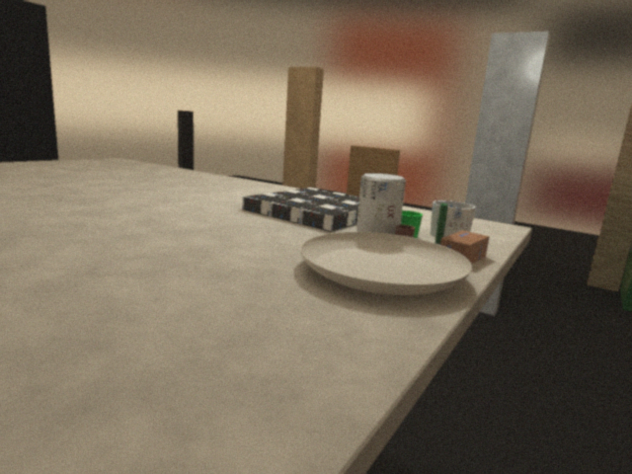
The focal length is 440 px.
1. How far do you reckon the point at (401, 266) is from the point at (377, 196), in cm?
14.8 centimetres.
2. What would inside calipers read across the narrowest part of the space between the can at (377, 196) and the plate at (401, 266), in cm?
2.5 centimetres.
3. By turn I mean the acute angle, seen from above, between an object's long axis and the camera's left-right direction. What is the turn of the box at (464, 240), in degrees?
50°.
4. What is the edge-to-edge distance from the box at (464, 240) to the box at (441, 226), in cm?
0.7 centimetres.
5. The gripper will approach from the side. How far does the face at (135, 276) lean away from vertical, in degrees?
90°.
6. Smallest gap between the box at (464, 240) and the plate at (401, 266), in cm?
1.2 centimetres.
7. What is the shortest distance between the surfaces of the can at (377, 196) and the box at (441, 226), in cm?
6.3 centimetres.
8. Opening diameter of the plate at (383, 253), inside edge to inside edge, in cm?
22.2 centimetres.
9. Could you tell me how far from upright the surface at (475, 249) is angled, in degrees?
1°.
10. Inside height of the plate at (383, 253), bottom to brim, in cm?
2.1 centimetres.
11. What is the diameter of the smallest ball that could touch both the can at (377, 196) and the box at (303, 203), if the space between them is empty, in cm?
4.4 centimetres.
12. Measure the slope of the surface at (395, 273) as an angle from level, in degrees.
0°.
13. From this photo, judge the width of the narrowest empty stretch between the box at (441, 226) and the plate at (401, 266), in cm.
3.0 centimetres.
